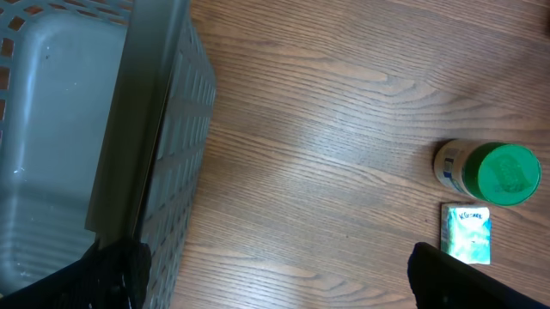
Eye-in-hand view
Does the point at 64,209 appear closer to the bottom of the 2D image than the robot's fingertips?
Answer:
No
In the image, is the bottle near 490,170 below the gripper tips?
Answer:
No
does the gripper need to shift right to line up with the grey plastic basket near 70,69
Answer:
No
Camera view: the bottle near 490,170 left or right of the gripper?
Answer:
Right
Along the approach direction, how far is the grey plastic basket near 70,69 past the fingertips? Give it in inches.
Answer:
About 11 inches
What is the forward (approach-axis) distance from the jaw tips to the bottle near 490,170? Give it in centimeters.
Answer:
About 18 centimeters
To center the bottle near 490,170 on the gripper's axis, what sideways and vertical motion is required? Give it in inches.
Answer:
Right: 9 inches and down: 3 inches
